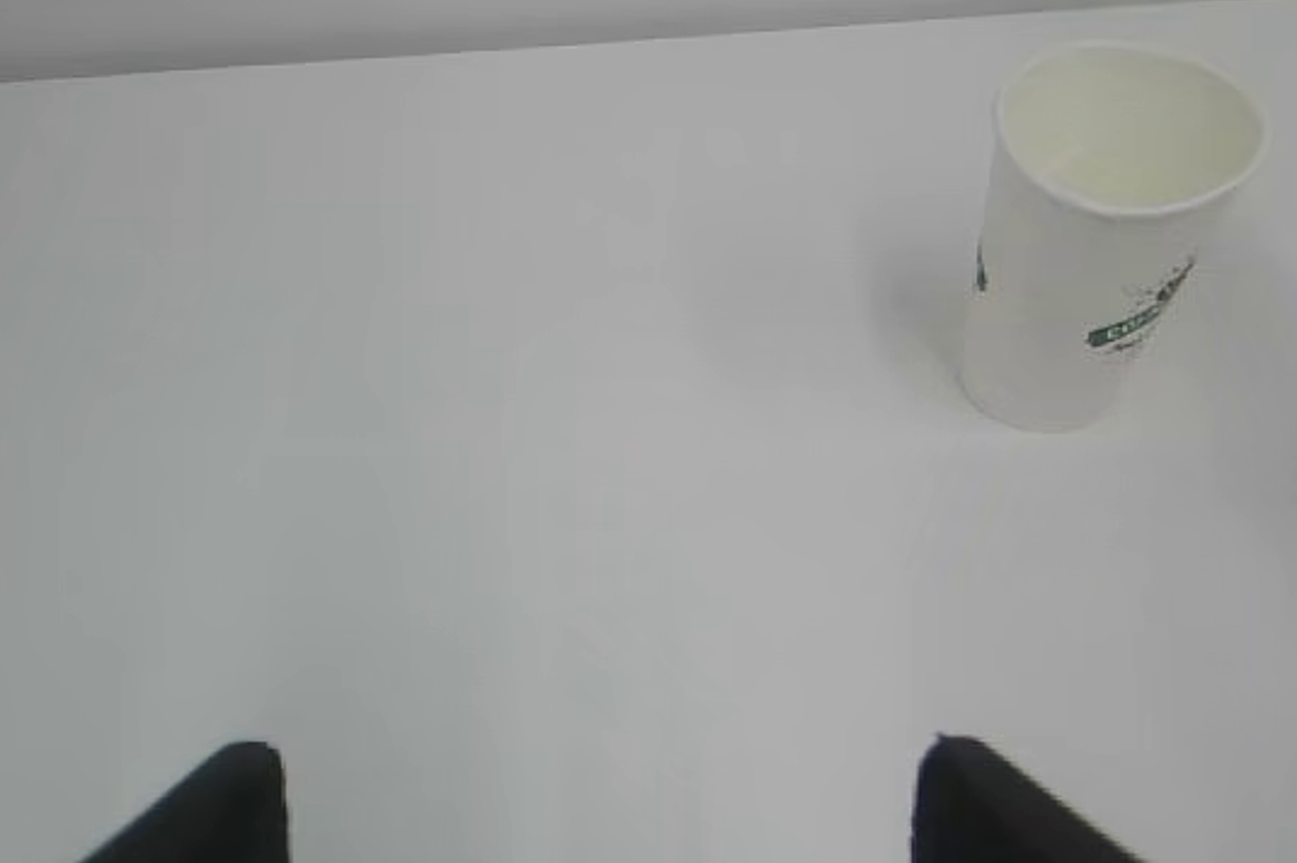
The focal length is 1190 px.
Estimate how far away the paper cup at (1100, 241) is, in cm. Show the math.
True size ~ 7.2 cm
Edges: (993, 176), (1179, 289)
Size in pixels = sqrt((1179 - 993)**2 + (289 - 176)**2) = 218 px
Distance from the camera = focal length * true size / size in pixels = 1190 * 7.2 / 218 = 39.3 cm
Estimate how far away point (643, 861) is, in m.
0.36
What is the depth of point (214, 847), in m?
0.10
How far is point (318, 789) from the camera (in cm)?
37.7
